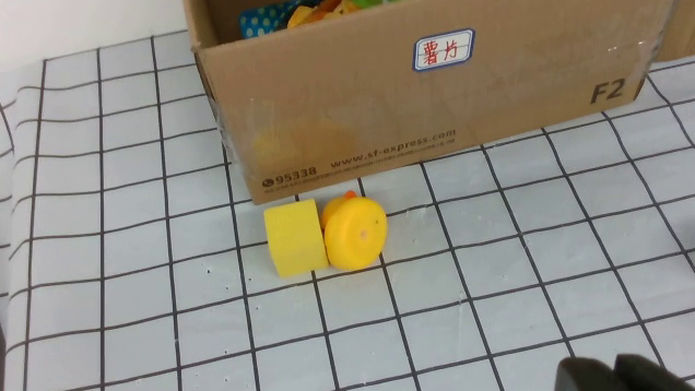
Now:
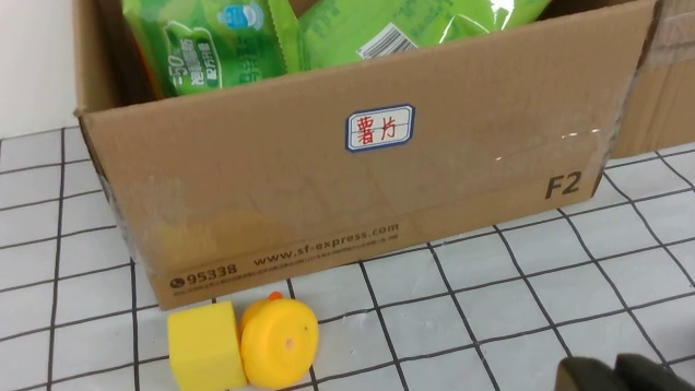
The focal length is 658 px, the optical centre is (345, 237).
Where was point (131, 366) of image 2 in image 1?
[234, 250]
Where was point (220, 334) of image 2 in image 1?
[307, 227]
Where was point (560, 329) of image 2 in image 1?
[594, 221]
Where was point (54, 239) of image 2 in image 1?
[157, 142]
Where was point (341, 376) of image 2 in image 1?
[405, 260]
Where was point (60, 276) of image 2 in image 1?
[168, 175]
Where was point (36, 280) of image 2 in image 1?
[148, 177]
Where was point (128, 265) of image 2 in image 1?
[222, 165]
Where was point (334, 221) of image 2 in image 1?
[400, 129]
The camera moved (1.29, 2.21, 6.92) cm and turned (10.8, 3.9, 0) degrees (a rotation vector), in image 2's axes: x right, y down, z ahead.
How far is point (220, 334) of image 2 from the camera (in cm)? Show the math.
Match in image 1: (307, 227)
Lens distortion: small
Corrected for the turn = (307, 227) rotated by (-10.8, -3.9, 0) degrees = (261, 353)
Shift in x = 261 - 220 = 41 px
Pixels from centre = 261 - 345 = -84 px
Depth = (focal length × move right - pixels from centre × move ahead) / shift = (658 × 1.29 - (-84) × 6.92) / 41 = (848.82 - (-581.28)) / 41 = 1430.1 / 41 = 34.9 cm
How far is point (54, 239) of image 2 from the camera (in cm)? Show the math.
Match in image 1: (157, 142)
Lens distortion: small
Corrected for the turn = (157, 142) rotated by (-10.8, -3.9, 0) degrees = (109, 266)
Shift in x = 109 - 54 = 55 px
Pixels from centre = 109 - 345 = -236 px
Depth = (focal length × move right - pixels from centre × move ahead) / shift = (658 × 1.29 - (-236) × 6.92) / 55 = (848.82 - (-1633.12)) / 55 = 2481.94 / 55 = 45.1 cm
